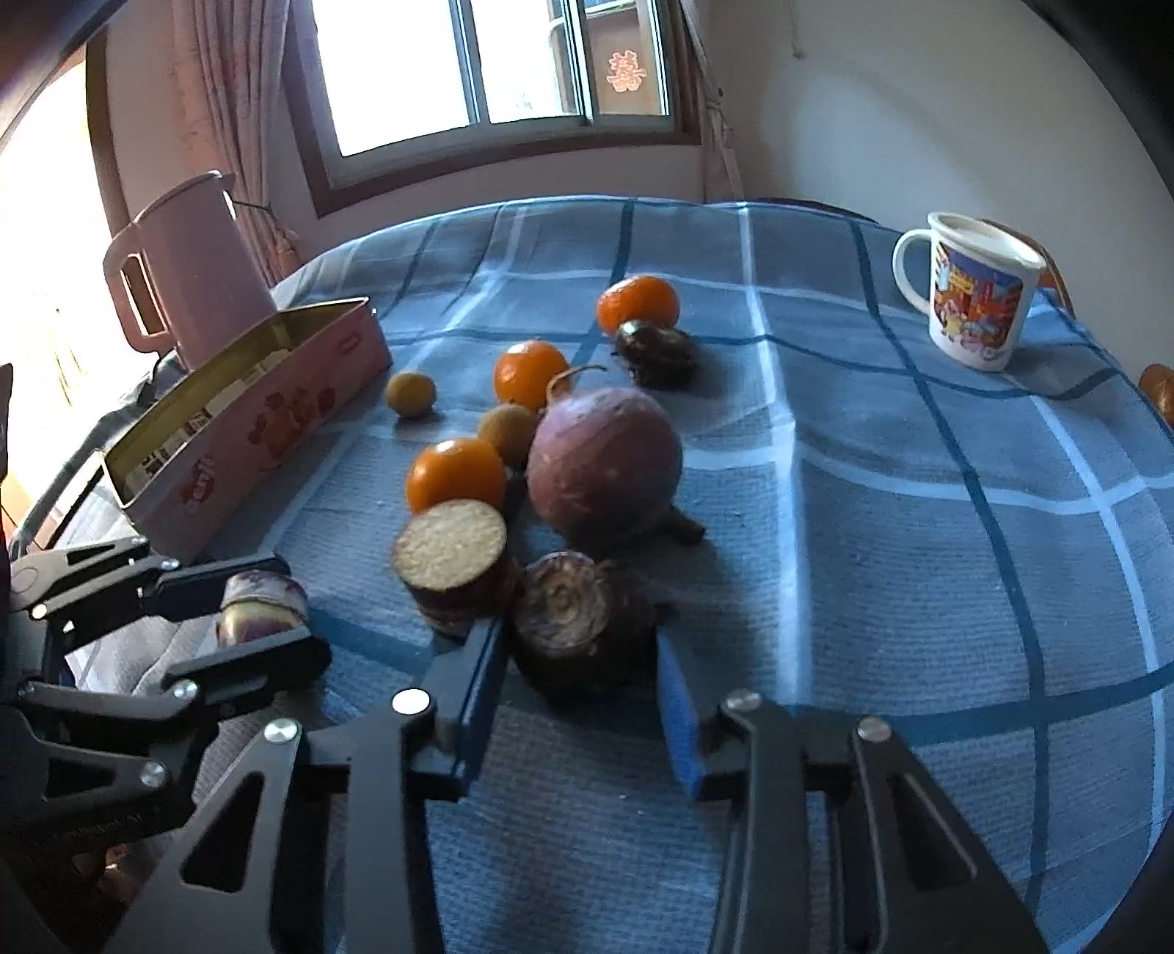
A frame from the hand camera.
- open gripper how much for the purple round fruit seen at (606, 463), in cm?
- I'd estimate 4.8 cm.
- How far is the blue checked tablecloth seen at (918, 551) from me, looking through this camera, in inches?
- Roughly 5.1 in from the viewpoint.
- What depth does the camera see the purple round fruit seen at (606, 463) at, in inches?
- That's 4.7 in.
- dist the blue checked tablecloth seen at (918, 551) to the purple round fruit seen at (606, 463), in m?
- That's roughly 0.122 m.
